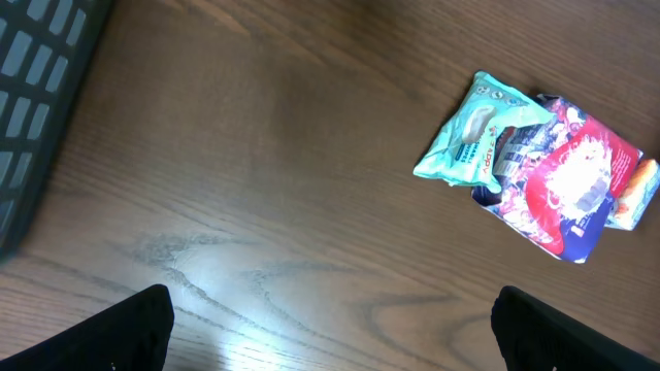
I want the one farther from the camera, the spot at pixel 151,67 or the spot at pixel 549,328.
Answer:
the spot at pixel 151,67
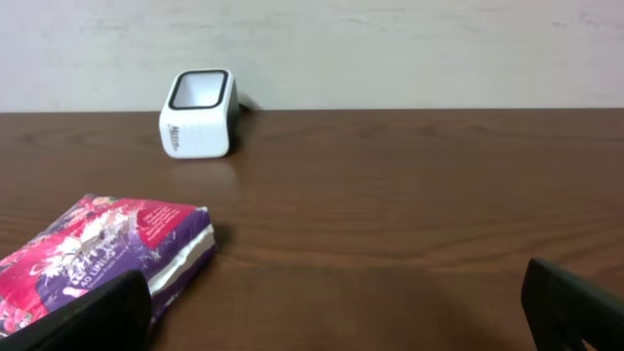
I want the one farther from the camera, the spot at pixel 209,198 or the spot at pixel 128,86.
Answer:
the spot at pixel 128,86
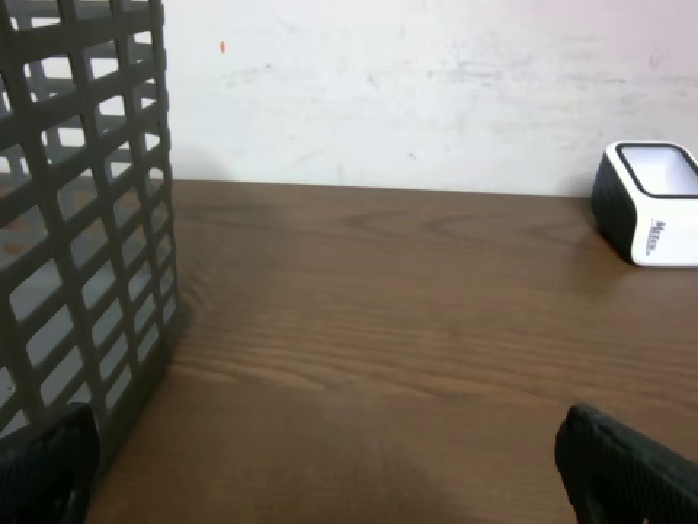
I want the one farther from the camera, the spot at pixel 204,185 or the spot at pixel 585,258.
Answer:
the spot at pixel 204,185
